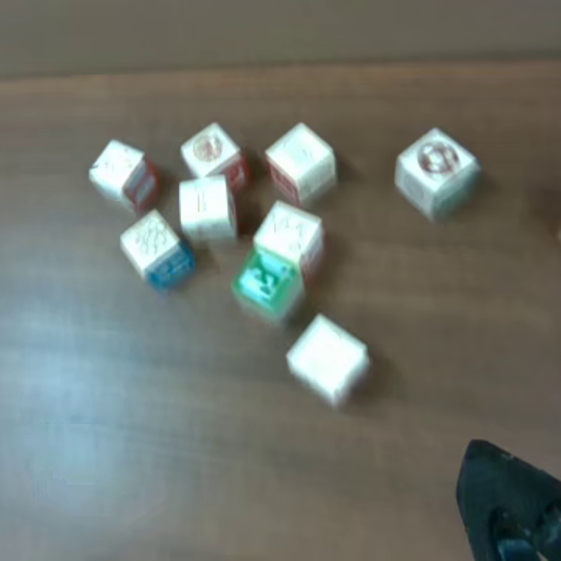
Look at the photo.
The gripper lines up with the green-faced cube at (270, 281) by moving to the right.
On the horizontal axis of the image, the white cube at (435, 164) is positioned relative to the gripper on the right.
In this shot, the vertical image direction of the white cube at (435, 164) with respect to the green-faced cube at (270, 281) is up.
